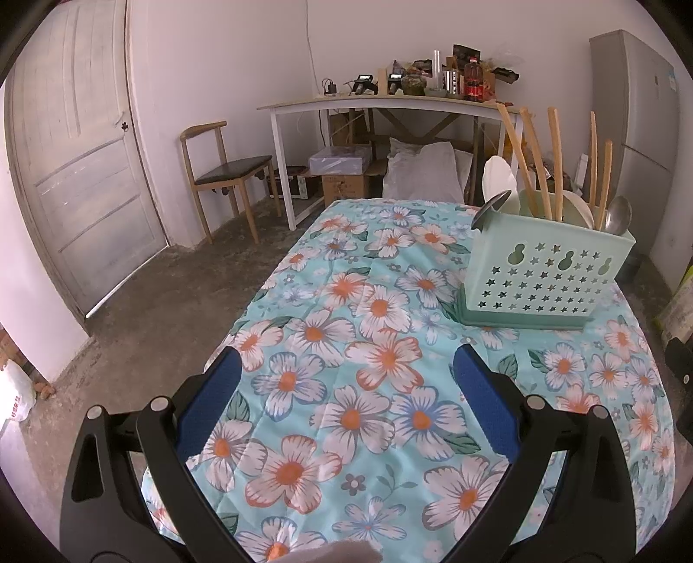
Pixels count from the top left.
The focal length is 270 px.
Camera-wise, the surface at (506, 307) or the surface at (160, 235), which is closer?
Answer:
surface at (506, 307)
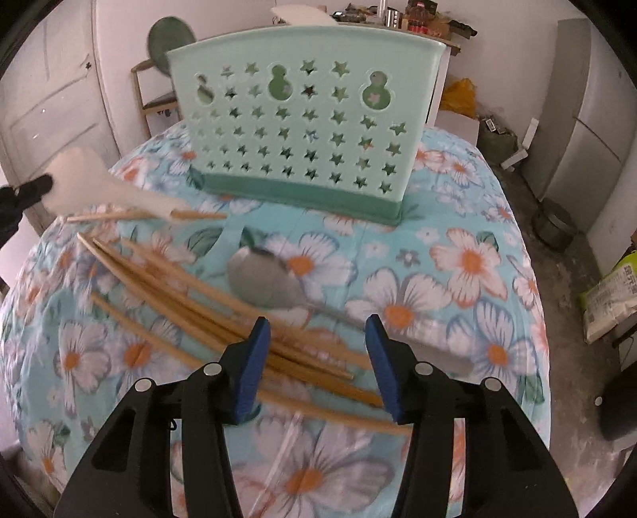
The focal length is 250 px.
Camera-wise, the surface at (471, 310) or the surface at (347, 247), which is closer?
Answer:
surface at (471, 310)
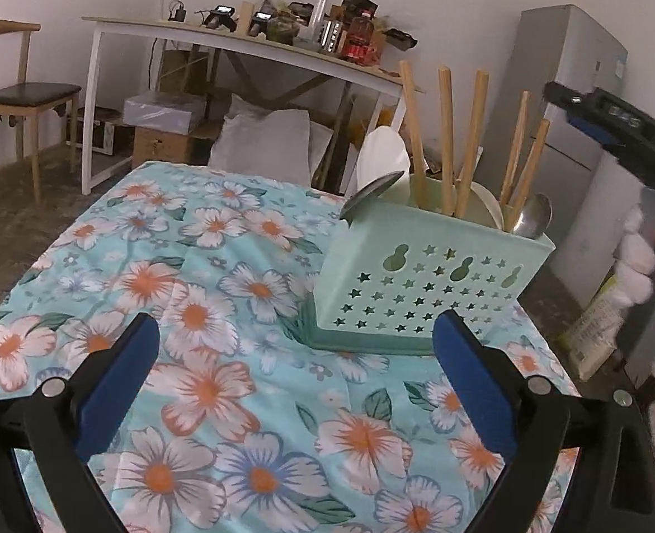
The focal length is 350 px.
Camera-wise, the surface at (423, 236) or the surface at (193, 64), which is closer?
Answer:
surface at (423, 236)
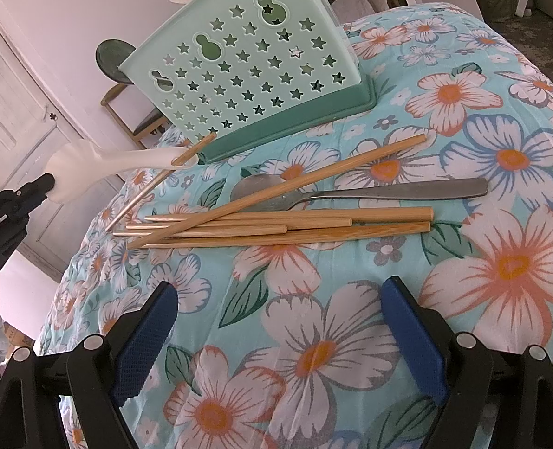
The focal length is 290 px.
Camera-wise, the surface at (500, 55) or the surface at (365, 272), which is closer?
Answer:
surface at (365, 272)
